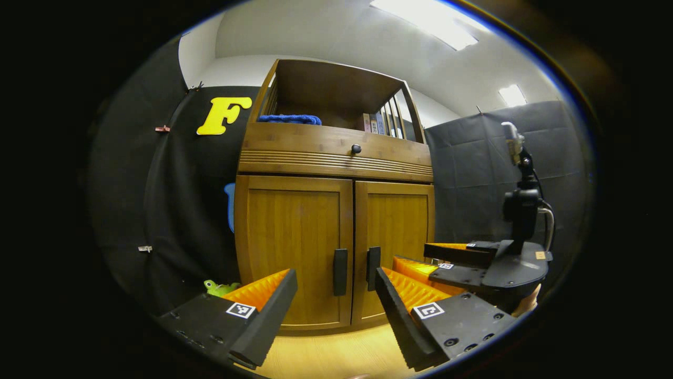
Seen from the camera, the spot at pixel x=306, y=225 lies at a depth of 14.4 inches.
The distance between the lens and the spot at pixel x=397, y=298 is 3.3 inches.
Relative to the camera, the spot at pixel x=261, y=195 sits at a depth of 13.8 inches.
Of the spot at pixel x=344, y=96 and the spot at pixel x=222, y=249, the one sitting further away is the spot at pixel x=344, y=96.
The spot at pixel x=261, y=282 is at a depth of 4.2 inches.
In this image, the depth of the spot at pixel x=390, y=73 is roughly 66.9 inches.
